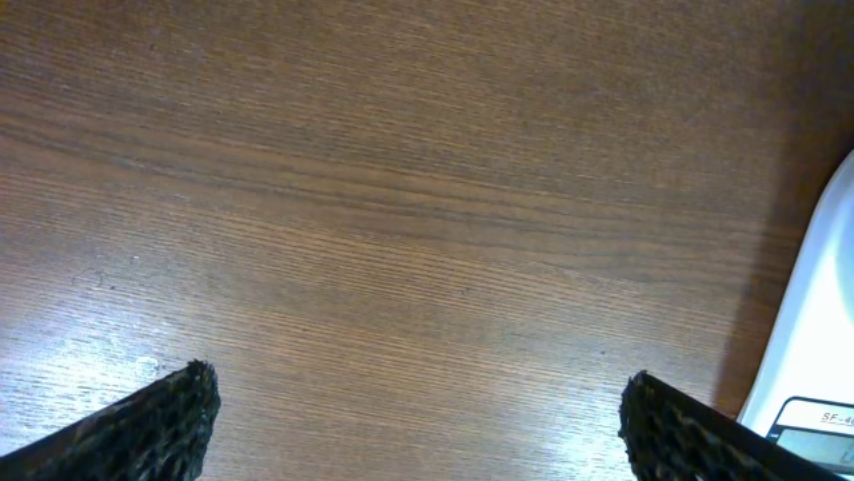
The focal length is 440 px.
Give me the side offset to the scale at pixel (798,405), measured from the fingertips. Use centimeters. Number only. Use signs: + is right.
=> 18
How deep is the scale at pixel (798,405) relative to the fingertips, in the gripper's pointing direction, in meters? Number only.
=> 0.08
